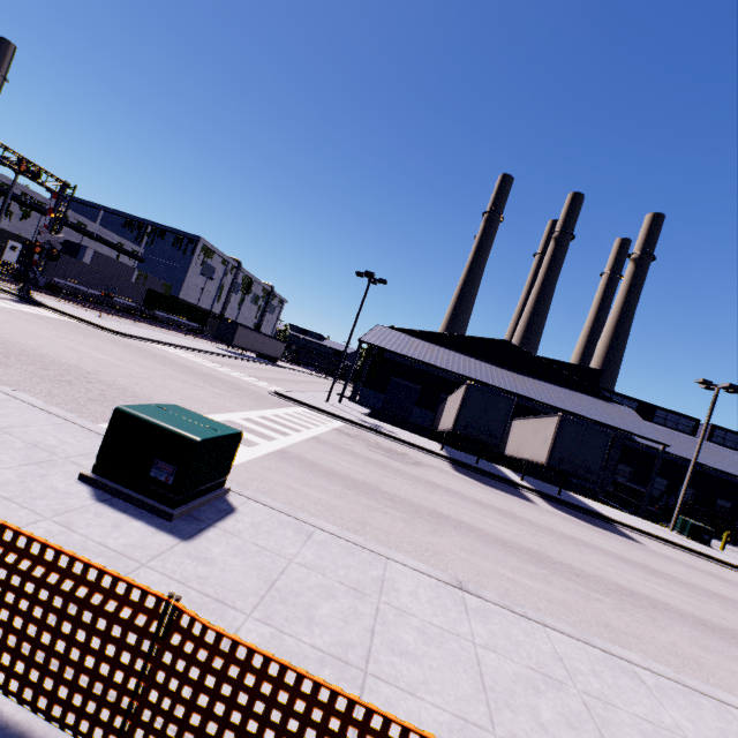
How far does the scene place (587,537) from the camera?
14.1m

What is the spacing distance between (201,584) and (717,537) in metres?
43.1

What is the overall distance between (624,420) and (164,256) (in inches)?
2722

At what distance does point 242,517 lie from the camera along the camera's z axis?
18.5 ft

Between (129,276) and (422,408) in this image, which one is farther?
(129,276)

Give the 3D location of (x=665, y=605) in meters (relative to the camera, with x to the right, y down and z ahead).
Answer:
(7.58, 6.05, 9.42)

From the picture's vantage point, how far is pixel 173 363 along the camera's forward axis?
20984 mm

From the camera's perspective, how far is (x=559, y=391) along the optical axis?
31844 millimetres

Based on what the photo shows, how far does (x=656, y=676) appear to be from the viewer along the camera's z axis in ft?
17.4

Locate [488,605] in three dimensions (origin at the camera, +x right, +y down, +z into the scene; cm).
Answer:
(181, 360, 560)

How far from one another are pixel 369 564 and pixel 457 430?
14.4 m

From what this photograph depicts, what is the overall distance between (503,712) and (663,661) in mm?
5034

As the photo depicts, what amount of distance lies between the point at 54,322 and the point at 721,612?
102ft

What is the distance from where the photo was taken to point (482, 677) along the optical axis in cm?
400

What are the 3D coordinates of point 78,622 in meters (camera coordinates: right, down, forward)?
(-1.74, 1.52, 2.21)

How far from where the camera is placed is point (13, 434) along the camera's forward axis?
5672 mm

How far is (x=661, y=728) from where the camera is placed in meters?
4.21

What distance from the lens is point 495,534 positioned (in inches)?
407

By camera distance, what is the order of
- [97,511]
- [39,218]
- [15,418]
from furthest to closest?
1. [39,218]
2. [15,418]
3. [97,511]

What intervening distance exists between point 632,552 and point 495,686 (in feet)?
46.4

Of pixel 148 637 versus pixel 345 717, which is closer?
pixel 345 717

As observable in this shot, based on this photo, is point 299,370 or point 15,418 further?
point 299,370

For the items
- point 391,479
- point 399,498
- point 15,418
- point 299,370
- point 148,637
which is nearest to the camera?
point 148,637
